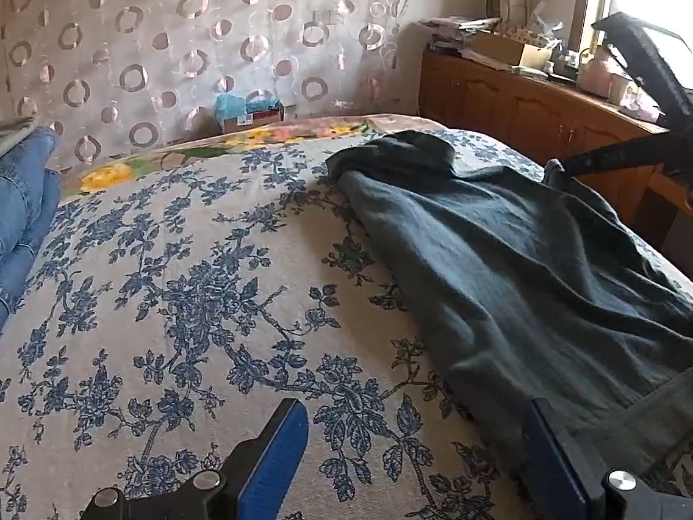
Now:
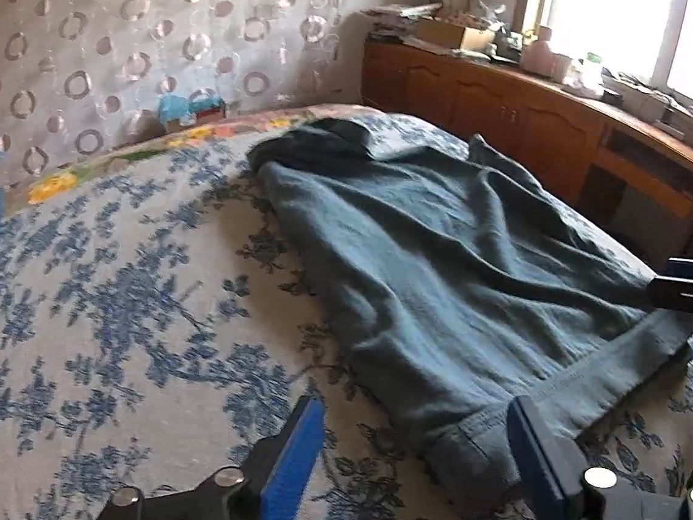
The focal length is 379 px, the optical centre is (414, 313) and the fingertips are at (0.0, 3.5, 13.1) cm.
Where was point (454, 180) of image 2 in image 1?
[532, 203]
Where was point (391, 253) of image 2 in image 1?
[481, 273]
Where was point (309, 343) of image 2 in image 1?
[403, 359]
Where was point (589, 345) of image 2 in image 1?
[664, 375]
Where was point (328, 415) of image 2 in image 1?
[424, 432]
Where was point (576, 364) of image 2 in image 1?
[653, 393]
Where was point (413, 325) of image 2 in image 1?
[509, 347]
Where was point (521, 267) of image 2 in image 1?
[600, 295]
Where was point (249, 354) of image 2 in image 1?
[340, 366]
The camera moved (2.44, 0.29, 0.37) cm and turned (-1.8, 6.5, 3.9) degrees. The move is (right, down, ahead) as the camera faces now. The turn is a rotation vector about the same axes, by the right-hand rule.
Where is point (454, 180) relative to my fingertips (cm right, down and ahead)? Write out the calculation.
In image 1: (532, 203)
Lens distortion: too large to triangulate
Depth ≈ 27.9 cm
Right of the camera ≈ 3.1 cm
Down from the camera ≈ -10.2 cm
From the fingertips = (right, down, depth) - fingertips = (3.1, -10.2, 27.9) - (0.0, 3.5, 13.1) = (3.1, -13.7, 14.8) cm
Between the fingers? no
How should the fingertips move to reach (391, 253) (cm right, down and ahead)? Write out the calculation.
In image 1: (481, 273)
Lens distortion: small
Corrected for the turn = (481, 273) rotated by (1.8, -6.5, -3.9) degrees = (434, 259)
Parallax in x = 434 - 391 = 43 px
Pixels from centre = 434 - 414 = 20 px
Depth = (focal length * move right - pixels from centre * move ahead) / parallax = (379 * 2.44 - 20 * 0.37) / 43 = (924.76 - 7.4) / 43 = 917.36 / 43 = 21.3 cm
Right of the camera = (x - centre x) * depth / focal length = (391 - 414) * 21.3 / 379 = -1.3 cm
Down from the camera = (y - centre y) * depth / focal length = (253 - 313) * 21.3 / 379 = -3.4 cm
From the fingertips = (right, down, depth) - fingertips = (-1.3, -3.4, 21.3) - (0.0, 3.5, 13.1) = (-1.3, -6.9, 8.2) cm
Between the fingers? no
